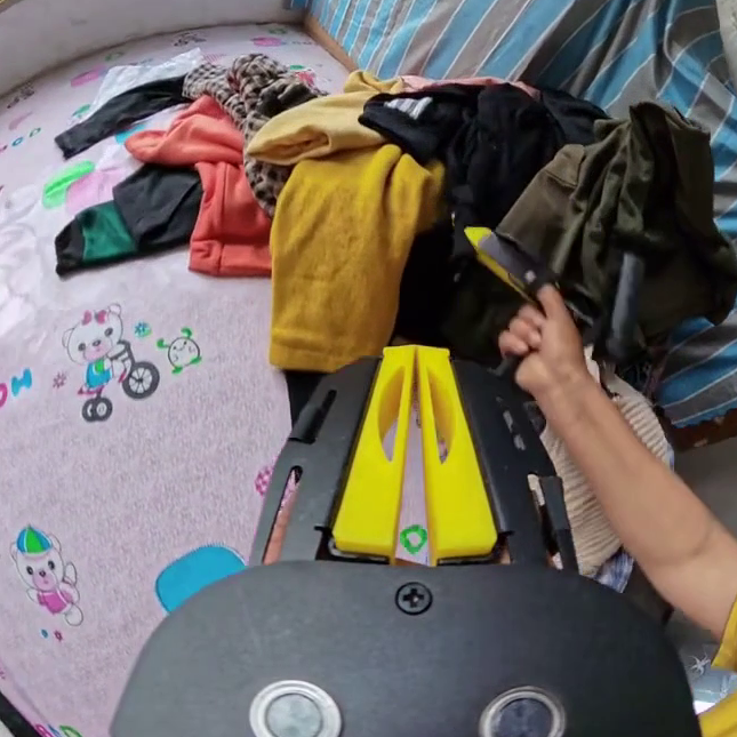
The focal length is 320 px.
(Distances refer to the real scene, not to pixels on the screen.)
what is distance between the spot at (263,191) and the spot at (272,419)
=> About 11.2 inches apart.
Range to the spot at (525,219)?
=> Roughly 14.3 inches.
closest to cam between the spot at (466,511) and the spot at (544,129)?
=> Going with the spot at (466,511).
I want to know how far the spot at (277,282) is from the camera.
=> About 13.9 inches.
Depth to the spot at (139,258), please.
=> 15.4 inches, roughly.
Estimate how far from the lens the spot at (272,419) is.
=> Around 14.9 inches.
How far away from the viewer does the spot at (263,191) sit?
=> I'd say 14.4 inches.
